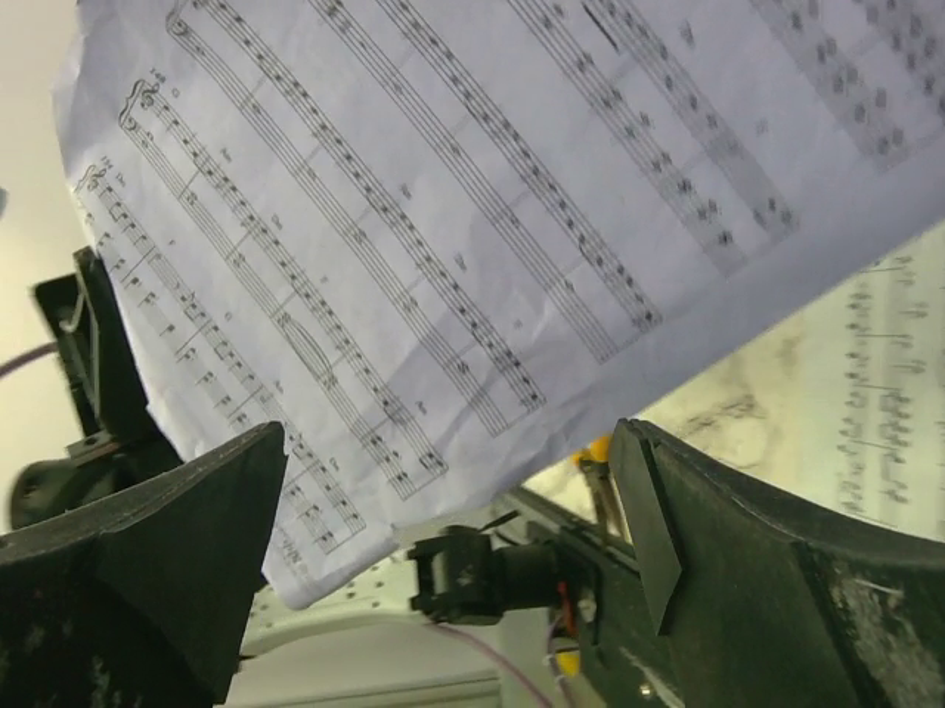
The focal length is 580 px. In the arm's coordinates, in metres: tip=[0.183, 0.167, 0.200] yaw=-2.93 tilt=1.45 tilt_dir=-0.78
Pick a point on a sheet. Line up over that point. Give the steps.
Sheet: pixel (437, 236)
Where the gripper would land: right of the image
Gap right in the image: about -0.020 m
Gap up in the image: about 0.059 m
Image right, in the arm's axes = (cos(yaw), sin(yaw)) = (cos(-2.93), sin(-2.93)) = (-0.978, -0.210)
Image up, in the arm's axes = (-sin(yaw), cos(yaw)) = (0.210, -0.978)
Move = gap right * image right + gap up * image up = -0.020 * (-0.978, -0.210) + 0.059 * (0.210, -0.978) = (0.032, -0.054) m
New position = tip + move = (0.183, 0.167) + (0.032, -0.054) = (0.215, 0.113) m
Length of the move = sqrt(0.032^2 + (-0.054)^2) = 0.063 m
Already lined up (within 0.02 m)? 0.063 >= 0.02, so no
